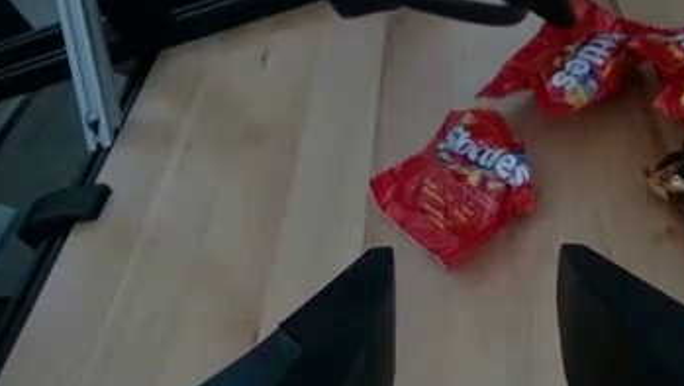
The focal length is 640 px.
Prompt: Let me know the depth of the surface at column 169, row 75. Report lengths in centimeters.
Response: 48.4 centimeters

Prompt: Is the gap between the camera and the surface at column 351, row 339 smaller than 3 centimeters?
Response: no

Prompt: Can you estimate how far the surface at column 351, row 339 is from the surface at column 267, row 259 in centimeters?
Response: 24.3 centimeters

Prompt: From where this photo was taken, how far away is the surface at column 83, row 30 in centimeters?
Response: 44.9 centimeters

